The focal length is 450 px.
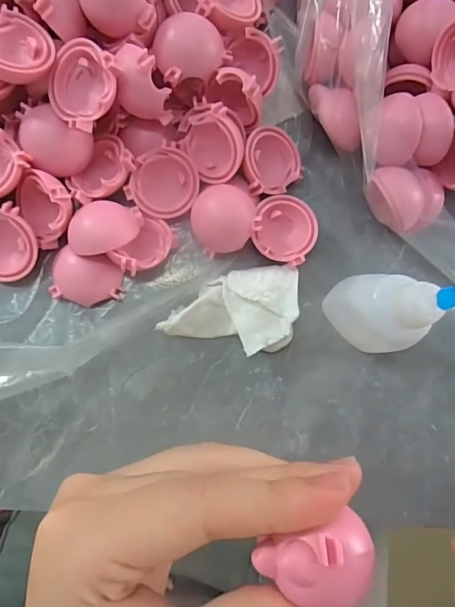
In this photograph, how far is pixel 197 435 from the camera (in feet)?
0.649

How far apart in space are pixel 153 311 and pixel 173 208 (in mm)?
47

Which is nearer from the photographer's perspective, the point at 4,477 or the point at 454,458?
the point at 4,477

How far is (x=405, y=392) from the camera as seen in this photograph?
20.9 centimetres

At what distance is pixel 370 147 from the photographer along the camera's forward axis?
180 mm

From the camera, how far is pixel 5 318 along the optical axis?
190 millimetres

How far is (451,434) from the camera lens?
0.209 metres

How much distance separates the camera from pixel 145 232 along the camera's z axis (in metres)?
0.199

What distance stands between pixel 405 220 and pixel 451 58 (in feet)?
0.230

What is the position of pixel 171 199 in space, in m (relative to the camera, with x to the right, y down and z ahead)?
(-0.025, -0.046, 0.198)

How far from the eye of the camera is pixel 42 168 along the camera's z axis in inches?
7.24

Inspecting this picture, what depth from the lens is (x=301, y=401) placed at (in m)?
0.203

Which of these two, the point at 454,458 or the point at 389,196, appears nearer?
the point at 389,196

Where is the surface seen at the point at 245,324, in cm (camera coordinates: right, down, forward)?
(0.8, 0.9, 19.3)

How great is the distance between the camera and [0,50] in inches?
6.77

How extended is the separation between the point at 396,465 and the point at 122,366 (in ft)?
0.436

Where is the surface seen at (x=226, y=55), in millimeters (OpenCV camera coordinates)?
(-1, -103, 184)

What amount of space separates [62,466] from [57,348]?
49 mm

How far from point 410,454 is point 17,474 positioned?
173 mm

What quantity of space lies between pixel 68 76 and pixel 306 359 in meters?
0.156

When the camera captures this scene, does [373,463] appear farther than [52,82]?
Yes
